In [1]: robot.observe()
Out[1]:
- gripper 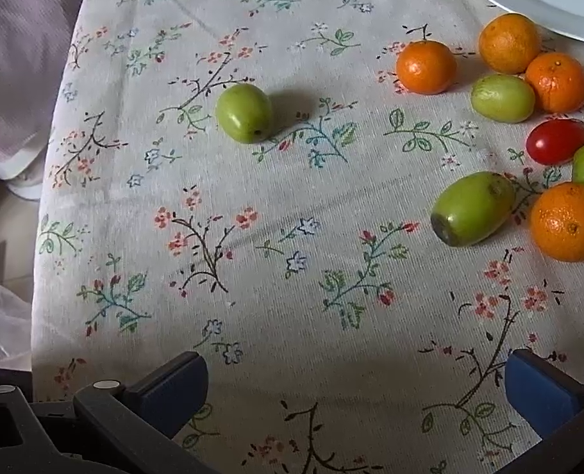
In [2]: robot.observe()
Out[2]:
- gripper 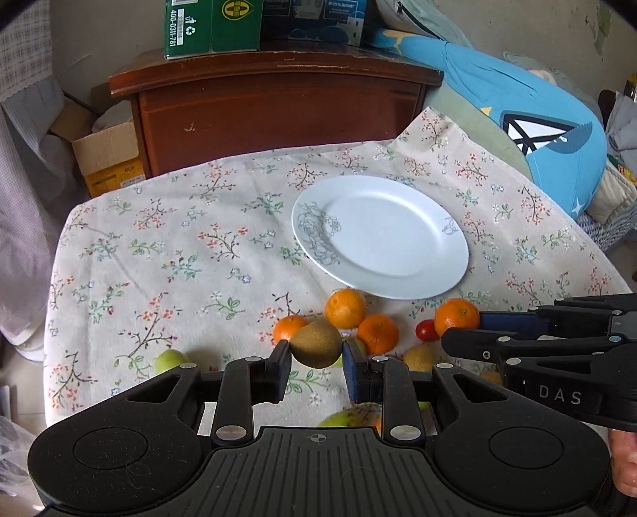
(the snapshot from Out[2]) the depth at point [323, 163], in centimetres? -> Roughly 41.6 cm.
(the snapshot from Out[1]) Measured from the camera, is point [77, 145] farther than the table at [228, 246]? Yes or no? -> yes
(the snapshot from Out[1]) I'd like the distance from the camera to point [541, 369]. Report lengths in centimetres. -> Close to 10.9 cm.
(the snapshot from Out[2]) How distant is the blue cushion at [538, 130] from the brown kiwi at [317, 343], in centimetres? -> Best guess: 39.1 cm.
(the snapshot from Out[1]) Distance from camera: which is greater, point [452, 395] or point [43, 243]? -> Point [43, 243] lies farther out.
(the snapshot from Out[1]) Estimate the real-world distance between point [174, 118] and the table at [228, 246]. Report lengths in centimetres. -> Somewhere around 9.5 cm.
